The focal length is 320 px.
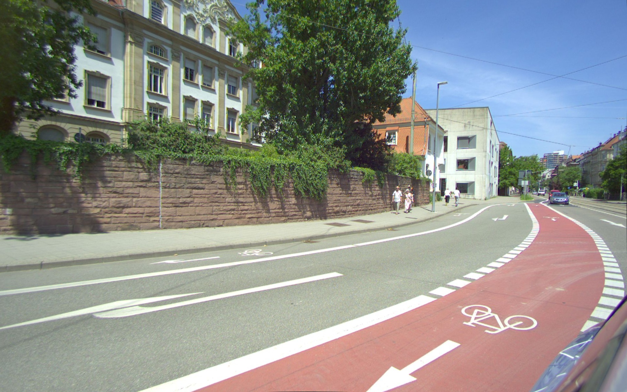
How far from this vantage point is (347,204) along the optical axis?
1661 centimetres

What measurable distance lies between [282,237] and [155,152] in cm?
482

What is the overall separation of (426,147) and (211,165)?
2507cm

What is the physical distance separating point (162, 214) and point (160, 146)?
214 cm

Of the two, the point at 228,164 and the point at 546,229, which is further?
the point at 546,229

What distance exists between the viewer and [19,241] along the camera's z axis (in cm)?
797

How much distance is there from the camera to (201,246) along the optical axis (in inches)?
325

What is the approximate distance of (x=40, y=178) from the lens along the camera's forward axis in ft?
29.8

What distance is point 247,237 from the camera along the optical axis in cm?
969

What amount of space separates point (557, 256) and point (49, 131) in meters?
31.1

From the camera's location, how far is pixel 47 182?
913 centimetres

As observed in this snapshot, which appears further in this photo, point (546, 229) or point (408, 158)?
point (408, 158)

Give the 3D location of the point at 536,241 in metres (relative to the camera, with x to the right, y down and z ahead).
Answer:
(7.05, 1.47, 10.06)

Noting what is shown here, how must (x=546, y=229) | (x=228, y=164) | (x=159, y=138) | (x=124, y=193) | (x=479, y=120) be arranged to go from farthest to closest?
1. (x=479, y=120)
2. (x=546, y=229)
3. (x=228, y=164)
4. (x=159, y=138)
5. (x=124, y=193)

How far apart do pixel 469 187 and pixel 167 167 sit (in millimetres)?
49623

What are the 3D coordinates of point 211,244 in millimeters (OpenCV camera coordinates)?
(-2581, 1323, 8546)

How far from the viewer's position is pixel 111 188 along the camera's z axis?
32.2ft

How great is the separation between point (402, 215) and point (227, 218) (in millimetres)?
10485

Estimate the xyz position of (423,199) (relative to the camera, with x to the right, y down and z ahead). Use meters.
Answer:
(10.25, 0.59, 29.01)

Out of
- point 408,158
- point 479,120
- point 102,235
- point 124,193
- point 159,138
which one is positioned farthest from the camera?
point 479,120

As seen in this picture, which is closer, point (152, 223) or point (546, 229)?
point (152, 223)

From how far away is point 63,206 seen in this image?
9.33 meters

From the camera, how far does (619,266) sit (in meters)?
6.69
